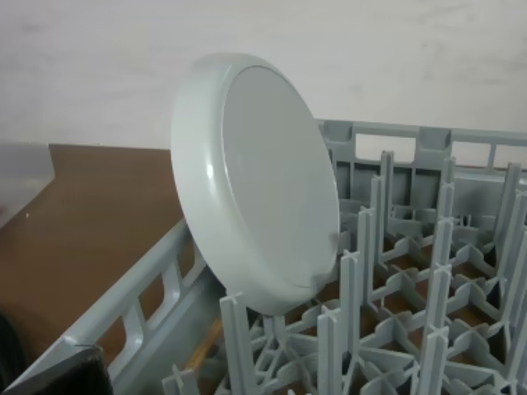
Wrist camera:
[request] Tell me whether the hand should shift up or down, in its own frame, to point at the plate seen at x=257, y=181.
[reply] You'd move down.
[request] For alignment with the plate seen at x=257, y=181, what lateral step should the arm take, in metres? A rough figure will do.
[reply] It comes to 0.04 m to the left.
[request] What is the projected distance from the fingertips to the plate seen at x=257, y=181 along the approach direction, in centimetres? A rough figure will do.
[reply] 18 cm more.
